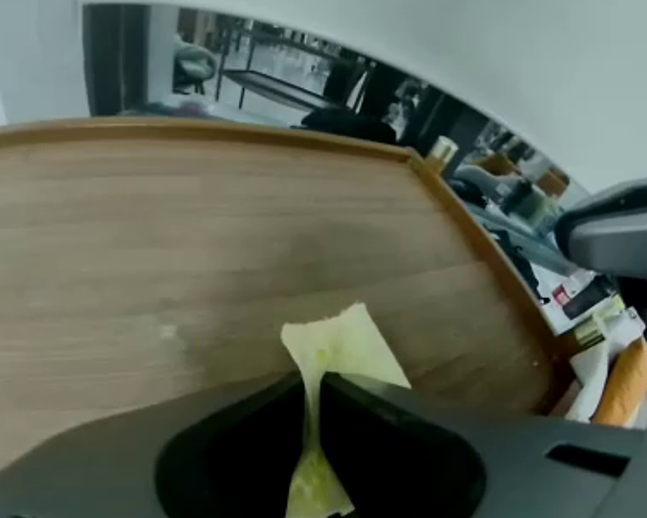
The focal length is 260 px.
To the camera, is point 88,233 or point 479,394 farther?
point 479,394

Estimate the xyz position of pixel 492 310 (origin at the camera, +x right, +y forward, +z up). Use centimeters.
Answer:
(13.7, 19.0, -4.2)

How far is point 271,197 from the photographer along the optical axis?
17.9 centimetres

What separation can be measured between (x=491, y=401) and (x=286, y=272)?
0.153 metres

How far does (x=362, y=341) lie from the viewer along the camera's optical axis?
0.126 metres

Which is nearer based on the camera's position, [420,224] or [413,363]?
[413,363]

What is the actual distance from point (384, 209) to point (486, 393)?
6.22 inches

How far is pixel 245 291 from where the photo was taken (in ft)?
0.430

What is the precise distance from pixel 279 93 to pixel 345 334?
1.283 metres

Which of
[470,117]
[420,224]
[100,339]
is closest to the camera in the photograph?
[100,339]

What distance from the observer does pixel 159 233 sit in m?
0.131

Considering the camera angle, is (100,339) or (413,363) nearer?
(100,339)

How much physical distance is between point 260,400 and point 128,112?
91.8cm

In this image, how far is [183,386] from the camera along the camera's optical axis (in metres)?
0.095

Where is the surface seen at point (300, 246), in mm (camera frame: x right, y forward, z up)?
(-15, 162, 8)

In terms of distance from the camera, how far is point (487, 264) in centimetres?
22.2

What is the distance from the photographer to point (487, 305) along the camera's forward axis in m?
0.191

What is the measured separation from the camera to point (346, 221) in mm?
192

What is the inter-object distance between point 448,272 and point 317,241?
0.109m

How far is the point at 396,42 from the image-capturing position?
0.381m

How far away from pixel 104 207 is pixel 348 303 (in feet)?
0.520

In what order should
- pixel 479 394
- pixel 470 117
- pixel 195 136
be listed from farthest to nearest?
pixel 470 117 > pixel 195 136 > pixel 479 394

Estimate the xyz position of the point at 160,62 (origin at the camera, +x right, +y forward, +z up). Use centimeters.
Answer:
(-55.7, 66.8, 68.4)
